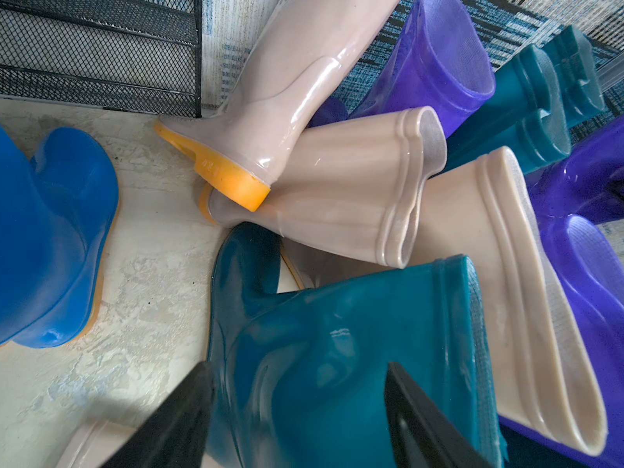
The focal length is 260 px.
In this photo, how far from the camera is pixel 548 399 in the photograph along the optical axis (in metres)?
0.134

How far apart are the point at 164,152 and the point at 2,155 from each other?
0.240 meters

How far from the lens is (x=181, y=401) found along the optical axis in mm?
70

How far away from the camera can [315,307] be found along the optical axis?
0.691 ft

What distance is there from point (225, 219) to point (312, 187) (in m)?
0.123

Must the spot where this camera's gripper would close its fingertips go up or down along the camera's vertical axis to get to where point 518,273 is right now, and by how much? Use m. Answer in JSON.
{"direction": "up", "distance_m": 0.026}

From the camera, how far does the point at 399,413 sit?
88mm

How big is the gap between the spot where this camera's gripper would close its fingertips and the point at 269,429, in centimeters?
10.3

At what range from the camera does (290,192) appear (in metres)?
0.267

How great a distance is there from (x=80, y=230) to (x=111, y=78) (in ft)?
0.783

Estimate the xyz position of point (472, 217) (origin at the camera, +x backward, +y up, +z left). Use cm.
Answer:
(-18.6, 1.1, -11.1)

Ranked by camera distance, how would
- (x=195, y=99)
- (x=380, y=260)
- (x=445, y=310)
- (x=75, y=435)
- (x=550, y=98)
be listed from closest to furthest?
(x=445, y=310) < (x=380, y=260) < (x=75, y=435) < (x=550, y=98) < (x=195, y=99)

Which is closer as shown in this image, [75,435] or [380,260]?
[380,260]

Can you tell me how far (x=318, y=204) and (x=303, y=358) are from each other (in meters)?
0.121

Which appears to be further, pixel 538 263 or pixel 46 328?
pixel 46 328

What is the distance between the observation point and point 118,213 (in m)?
0.329

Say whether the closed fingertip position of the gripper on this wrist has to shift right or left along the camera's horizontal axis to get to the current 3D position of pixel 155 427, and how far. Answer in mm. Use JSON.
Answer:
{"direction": "left", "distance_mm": 33}

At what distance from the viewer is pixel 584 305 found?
0.171 meters

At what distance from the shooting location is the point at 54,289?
196 mm

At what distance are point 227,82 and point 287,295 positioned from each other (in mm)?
371

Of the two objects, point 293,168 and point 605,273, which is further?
point 293,168

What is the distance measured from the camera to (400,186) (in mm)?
222

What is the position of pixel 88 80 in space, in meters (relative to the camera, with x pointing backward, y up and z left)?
(-0.305, 0.177, 0.275)

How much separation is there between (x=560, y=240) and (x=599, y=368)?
7.0 centimetres

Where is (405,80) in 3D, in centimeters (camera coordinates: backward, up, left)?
(-22.7, 12.4, -8.0)

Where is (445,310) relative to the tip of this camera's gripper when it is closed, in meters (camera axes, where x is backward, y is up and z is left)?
(-0.064, 0.006, -0.083)

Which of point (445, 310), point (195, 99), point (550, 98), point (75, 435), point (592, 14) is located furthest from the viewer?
point (592, 14)
